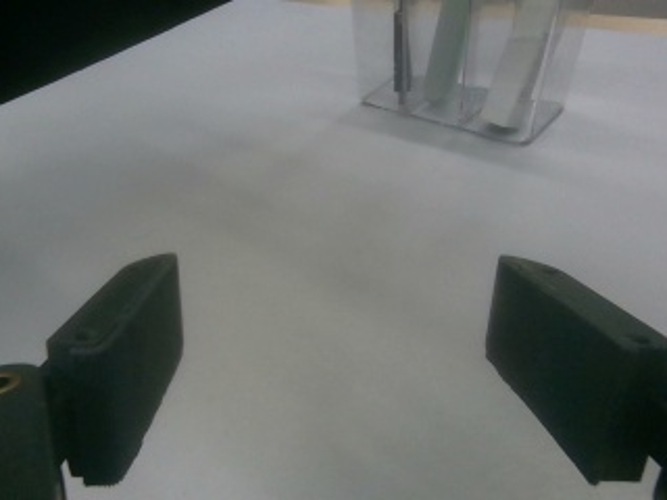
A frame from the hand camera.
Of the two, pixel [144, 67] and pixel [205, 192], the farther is pixel [144, 67].
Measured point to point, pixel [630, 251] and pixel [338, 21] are 15.2 inches apart.
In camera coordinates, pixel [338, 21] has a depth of 19.1 inches.
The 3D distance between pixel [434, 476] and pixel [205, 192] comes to 8.1 inches.
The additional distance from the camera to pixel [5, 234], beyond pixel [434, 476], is 4.7 inches.
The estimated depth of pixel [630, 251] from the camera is 8.4 inches.
